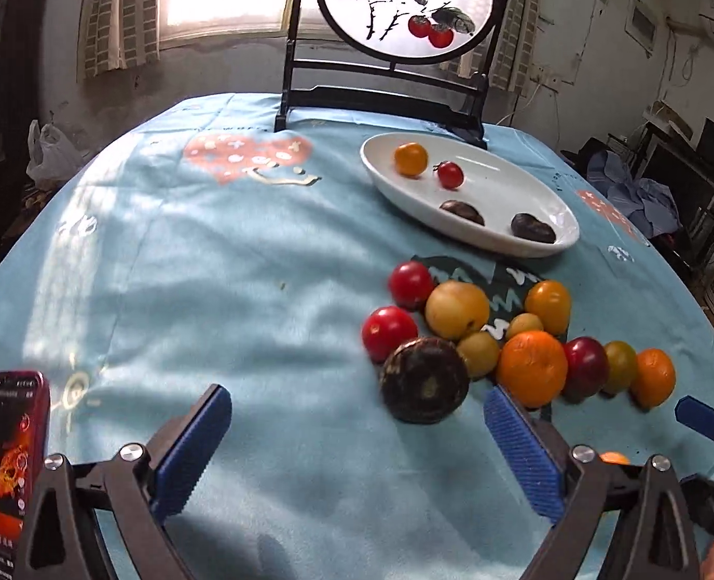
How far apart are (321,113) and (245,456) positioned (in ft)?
1.842

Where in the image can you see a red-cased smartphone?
(3, 480)

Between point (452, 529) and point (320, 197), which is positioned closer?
point (452, 529)

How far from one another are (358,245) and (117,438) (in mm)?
205

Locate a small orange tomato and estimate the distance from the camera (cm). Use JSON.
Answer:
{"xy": [409, 160], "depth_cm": 32.8}

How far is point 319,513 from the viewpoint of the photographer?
11.1 centimetres

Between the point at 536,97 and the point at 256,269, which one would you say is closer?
the point at 256,269

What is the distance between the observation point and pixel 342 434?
5.51 inches

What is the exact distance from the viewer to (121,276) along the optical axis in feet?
0.592

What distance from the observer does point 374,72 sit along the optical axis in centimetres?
44.3

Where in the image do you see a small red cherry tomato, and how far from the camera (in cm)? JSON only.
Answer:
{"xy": [450, 173], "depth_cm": 32.6}

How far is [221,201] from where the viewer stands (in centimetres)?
25.8

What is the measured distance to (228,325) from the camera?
0.568 feet

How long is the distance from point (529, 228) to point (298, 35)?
3.427ft

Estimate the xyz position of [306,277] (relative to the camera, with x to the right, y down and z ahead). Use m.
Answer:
(-0.033, -0.009, 0.211)

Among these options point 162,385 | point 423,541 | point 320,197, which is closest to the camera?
point 423,541

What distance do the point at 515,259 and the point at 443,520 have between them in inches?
8.87

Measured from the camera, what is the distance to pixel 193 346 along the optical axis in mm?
159

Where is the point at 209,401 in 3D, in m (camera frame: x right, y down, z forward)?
(-0.050, 0.038, 0.096)

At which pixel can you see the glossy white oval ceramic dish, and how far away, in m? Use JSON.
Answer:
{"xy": [506, 197], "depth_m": 0.364}

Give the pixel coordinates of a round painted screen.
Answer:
(409,8)

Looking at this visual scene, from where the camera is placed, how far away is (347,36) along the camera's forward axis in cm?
40.8
